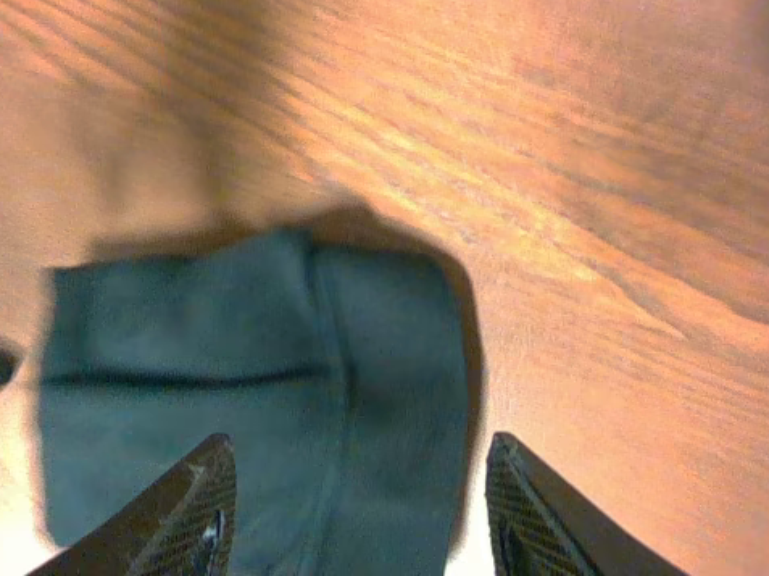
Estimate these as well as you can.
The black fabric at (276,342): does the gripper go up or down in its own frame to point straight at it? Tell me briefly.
It's down.

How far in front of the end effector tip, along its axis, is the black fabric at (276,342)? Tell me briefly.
0.165 meters more.

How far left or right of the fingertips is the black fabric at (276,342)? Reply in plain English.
Roughly 0.045 meters to the left for the black fabric at (276,342).

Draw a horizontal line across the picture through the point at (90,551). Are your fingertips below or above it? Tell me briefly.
In the picture, the fingertips are above the point at (90,551).

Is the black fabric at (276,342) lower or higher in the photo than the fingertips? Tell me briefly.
In the photo, the black fabric at (276,342) appears higher than the fingertips.

